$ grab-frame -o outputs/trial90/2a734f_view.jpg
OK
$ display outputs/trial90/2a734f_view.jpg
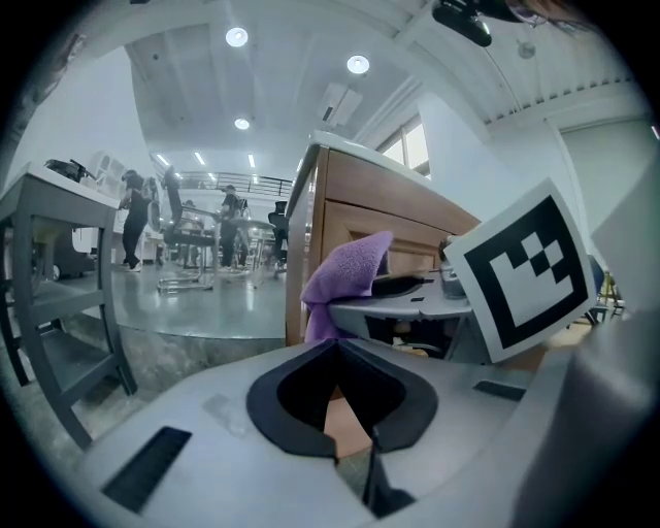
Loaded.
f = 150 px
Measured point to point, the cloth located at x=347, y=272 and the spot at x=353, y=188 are 121 millimetres apart.
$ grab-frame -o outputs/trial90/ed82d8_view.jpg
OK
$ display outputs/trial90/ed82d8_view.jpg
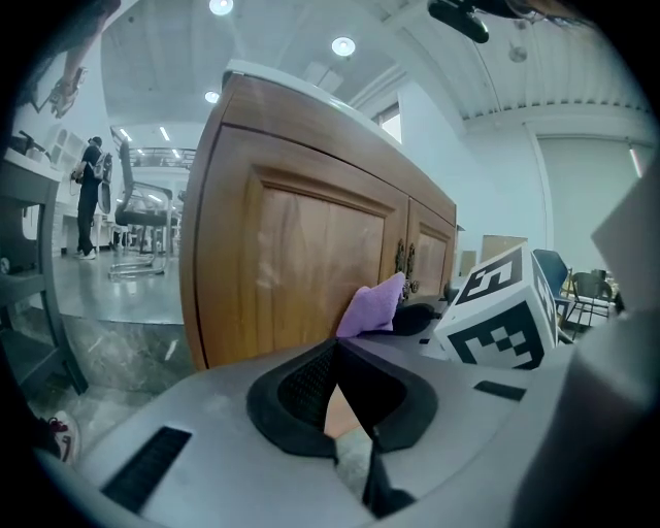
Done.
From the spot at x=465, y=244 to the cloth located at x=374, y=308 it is 2457 millimetres.
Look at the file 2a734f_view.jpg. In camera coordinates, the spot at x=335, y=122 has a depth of 3790 millimetres.
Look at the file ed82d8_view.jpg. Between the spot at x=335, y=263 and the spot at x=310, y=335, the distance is 94 millimetres.
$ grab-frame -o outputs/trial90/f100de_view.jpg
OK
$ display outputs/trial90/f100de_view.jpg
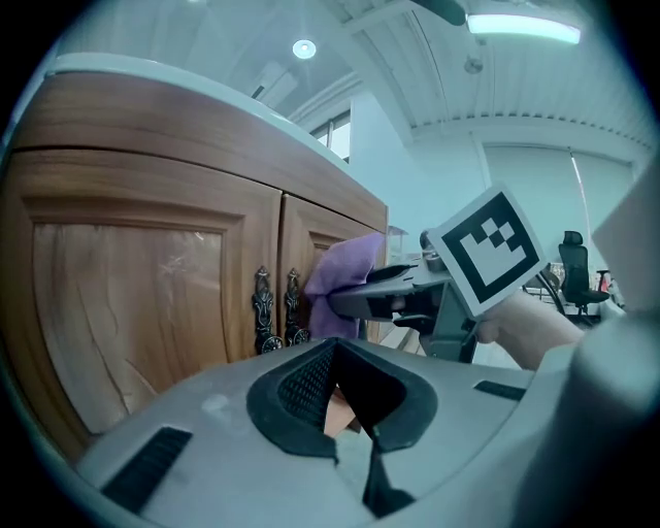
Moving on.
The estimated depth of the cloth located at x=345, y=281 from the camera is 160 millimetres.
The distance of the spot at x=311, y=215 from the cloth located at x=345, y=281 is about 88 millimetres.
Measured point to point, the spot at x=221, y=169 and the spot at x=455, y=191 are 2647 millimetres apart.
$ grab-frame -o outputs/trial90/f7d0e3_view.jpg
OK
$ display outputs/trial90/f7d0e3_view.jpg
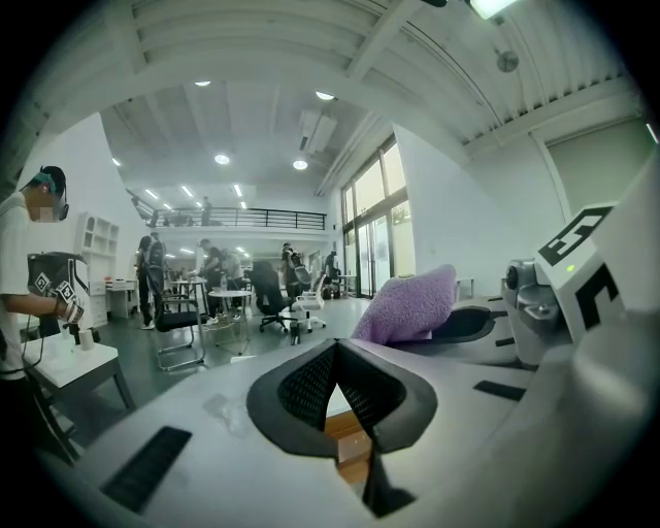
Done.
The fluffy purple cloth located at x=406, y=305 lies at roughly 99 millimetres from the camera.
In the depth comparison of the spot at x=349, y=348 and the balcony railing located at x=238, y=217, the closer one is the spot at x=349, y=348.
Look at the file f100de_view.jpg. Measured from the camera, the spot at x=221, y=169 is 100 millimetres away.
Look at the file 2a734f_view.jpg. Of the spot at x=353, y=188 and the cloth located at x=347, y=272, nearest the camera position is the cloth located at x=347, y=272.
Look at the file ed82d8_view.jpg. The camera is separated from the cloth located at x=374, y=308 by 169 millimetres.
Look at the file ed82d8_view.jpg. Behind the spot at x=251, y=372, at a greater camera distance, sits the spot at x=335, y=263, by 126 millimetres.
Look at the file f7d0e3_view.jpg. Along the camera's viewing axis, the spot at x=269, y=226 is 5322 millimetres out.
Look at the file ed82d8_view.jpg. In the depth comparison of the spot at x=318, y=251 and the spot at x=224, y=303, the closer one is the spot at x=224, y=303.
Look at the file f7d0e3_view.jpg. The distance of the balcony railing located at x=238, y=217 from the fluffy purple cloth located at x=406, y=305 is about 6204 millimetres.
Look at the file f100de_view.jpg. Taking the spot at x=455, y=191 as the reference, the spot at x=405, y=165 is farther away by 367 millimetres.
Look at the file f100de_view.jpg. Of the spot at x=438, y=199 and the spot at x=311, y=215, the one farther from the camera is the spot at x=438, y=199.
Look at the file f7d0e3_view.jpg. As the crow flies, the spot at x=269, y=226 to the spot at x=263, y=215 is 501 millimetres.
